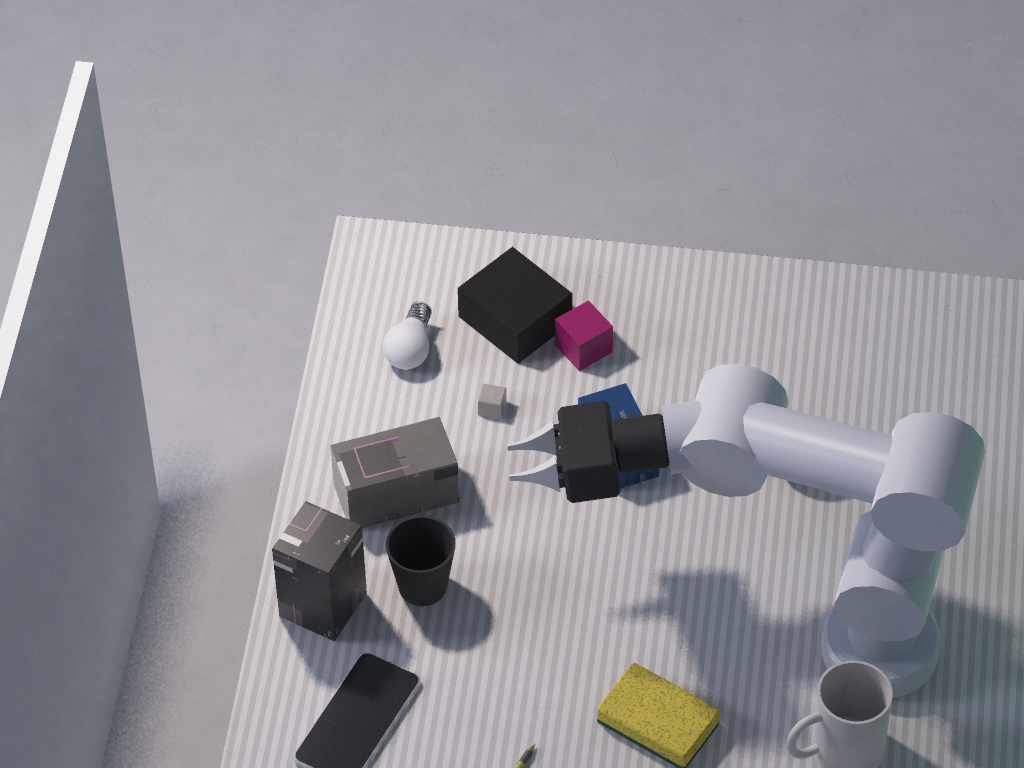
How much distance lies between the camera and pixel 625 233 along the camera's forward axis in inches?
193.70

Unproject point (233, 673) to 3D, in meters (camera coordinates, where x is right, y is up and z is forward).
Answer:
(-0.358, -0.372, 4.470)

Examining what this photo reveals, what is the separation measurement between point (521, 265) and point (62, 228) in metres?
0.520

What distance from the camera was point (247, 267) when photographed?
4887mm

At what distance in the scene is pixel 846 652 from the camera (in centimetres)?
365.3

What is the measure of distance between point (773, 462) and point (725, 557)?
0.265 m

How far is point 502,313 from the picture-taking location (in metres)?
3.914

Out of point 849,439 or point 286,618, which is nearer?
point 849,439

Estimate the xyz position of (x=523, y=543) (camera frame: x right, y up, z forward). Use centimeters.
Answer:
(1.3, -17.4, 378.5)

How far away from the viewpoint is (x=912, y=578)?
352.3 centimetres

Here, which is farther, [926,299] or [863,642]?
[926,299]

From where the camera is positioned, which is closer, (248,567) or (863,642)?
(863,642)

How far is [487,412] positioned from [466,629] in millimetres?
286

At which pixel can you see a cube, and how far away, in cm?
[583,335], 390.2 cm

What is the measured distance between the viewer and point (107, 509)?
4.268 metres

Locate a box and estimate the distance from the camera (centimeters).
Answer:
[319,570], 361.1 centimeters

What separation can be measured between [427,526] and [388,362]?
0.946ft

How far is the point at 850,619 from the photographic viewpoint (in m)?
3.573

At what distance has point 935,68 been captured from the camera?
5110mm
